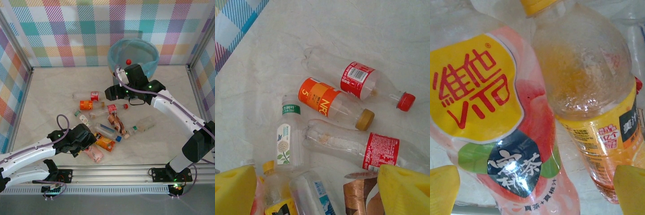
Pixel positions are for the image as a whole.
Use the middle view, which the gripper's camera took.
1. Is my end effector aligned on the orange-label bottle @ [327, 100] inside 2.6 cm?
no
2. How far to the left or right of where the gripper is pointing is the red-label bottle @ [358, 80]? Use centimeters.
right 7.7 cm
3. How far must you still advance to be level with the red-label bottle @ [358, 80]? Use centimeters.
around 23.6 cm
